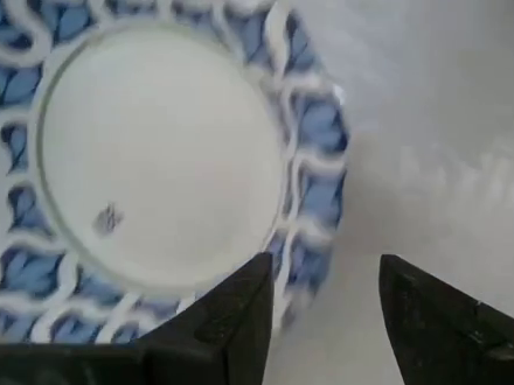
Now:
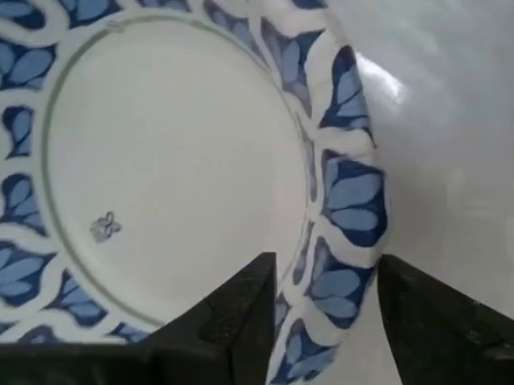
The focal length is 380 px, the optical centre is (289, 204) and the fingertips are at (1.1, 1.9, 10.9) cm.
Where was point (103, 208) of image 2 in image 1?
[104, 202]
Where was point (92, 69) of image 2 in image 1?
[78, 82]
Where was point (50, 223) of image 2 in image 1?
[56, 224]
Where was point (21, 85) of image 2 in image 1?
[14, 104]
